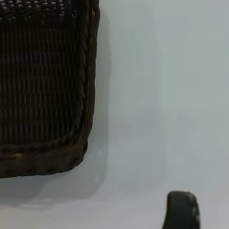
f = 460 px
> Which of these two is further from the camera: the point at [197, 182], the point at [182, 33]?
The point at [182, 33].
> Find the depth of the point at [186, 139]. No need to be exact.
21 in.
> What is the depth value of the point at [158, 42]? No need to be exact.
24 in.
> Find the depth of the point at [52, 84]. No need to be exact.
23 in.
